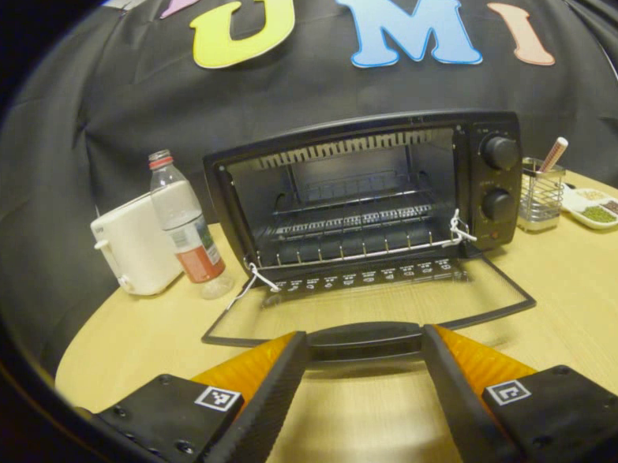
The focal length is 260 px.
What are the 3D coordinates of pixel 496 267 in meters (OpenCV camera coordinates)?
(0.211, 0.051, 0.229)

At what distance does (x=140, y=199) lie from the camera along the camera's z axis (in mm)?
385

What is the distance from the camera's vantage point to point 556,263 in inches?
7.70

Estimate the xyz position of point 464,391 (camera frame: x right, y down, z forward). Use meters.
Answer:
(0.054, 0.071, 0.063)

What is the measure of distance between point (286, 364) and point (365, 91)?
622 millimetres

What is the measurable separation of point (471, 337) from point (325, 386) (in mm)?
137

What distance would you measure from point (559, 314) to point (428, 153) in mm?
307

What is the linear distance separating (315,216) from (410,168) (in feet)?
0.71

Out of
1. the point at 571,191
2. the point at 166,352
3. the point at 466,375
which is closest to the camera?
the point at 466,375

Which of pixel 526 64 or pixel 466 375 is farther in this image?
pixel 526 64

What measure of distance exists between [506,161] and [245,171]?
1.017 ft

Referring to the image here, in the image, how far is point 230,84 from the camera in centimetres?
52.3

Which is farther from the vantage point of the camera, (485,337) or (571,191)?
(571,191)

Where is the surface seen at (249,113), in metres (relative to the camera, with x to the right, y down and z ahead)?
(-0.163, -0.328, 0.561)

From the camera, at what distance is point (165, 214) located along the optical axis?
0.967 ft

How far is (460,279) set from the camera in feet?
0.80

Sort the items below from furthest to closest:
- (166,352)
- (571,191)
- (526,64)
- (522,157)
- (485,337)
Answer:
(526,64), (571,191), (166,352), (522,157), (485,337)

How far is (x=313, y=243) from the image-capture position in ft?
1.21

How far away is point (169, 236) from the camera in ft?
1.02

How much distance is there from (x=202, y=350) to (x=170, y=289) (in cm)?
21.0

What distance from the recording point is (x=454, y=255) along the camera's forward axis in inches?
10.73

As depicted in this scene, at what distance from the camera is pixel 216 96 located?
0.54m

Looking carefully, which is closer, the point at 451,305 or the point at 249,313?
the point at 451,305
